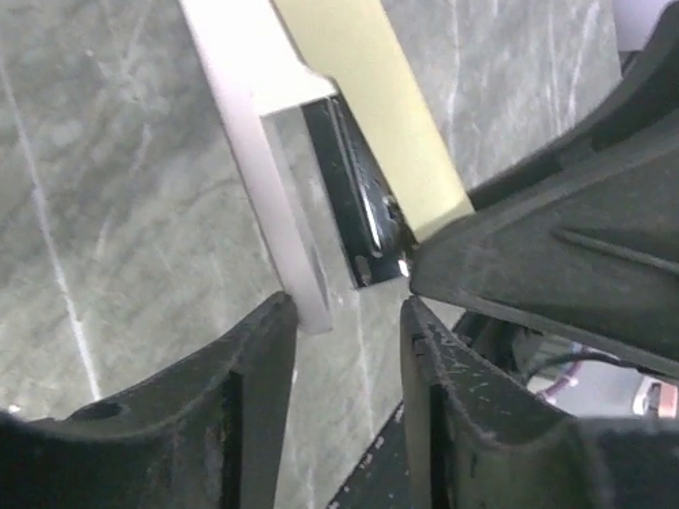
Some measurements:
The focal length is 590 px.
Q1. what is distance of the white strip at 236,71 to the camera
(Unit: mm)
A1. about 129mm

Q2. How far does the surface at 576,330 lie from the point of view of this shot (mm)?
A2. about 139mm

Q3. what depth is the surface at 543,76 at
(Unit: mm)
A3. about 400mm

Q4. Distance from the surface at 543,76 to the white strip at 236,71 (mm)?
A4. about 329mm

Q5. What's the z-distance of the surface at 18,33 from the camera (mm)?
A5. about 167mm

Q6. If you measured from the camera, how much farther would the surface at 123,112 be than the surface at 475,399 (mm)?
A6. about 110mm

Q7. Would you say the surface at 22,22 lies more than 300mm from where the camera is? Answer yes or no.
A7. no

